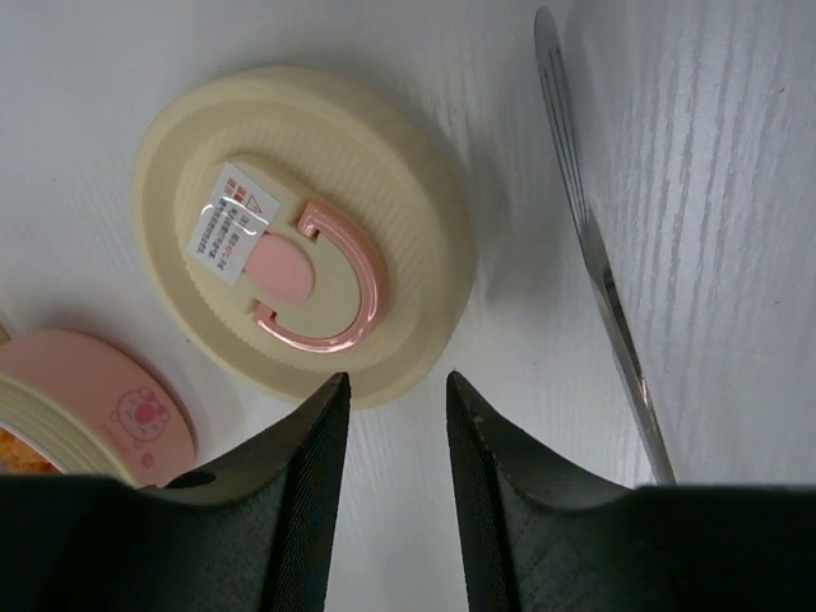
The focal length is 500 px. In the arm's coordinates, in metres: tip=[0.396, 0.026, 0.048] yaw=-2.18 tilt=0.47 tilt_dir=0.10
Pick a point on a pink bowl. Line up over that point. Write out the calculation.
Pink bowl: at (78, 370)
Where the gripper would land: (409, 352)
Error right in the image ≈ -0.150 m
Error up in the image ≈ -0.040 m
Image right, in the arm's axes = (cos(yaw), sin(yaw)) = (cos(-2.18), sin(-2.18)) = (-0.572, -0.820)
Image up, in the arm's axes = (-sin(yaw), cos(yaw)) = (0.820, -0.572)
Move = error right * image right + error up * image up = -0.150 * (-0.572, -0.820) + (-0.040) * (0.820, -0.572) = (0.053, 0.146) m
New position = tip + move = (0.396, 0.026) + (0.053, 0.146) = (0.449, 0.172) m
Length of the move = sqrt(0.053^2 + 0.146^2) = 0.155 m
Lined up already (within 0.02 m)? 0.155 >= 0.02, so no
